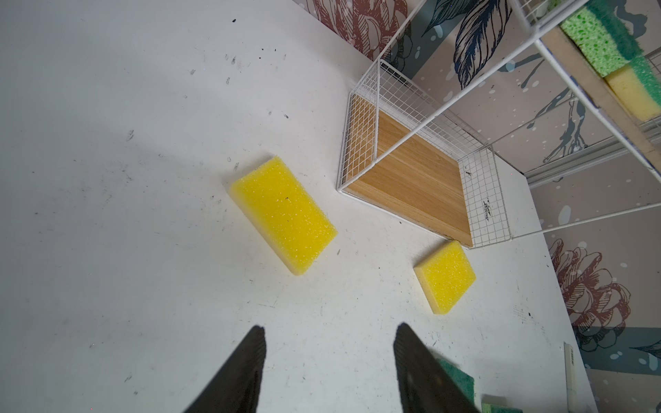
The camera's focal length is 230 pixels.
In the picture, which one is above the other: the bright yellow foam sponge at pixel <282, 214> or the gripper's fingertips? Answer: The bright yellow foam sponge at pixel <282, 214>
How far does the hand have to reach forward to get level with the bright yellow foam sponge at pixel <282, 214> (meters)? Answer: 0.163 m
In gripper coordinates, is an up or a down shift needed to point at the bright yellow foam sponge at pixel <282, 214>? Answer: Down
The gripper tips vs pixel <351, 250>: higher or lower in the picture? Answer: Lower
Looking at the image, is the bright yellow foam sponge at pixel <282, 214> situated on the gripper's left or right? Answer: Left
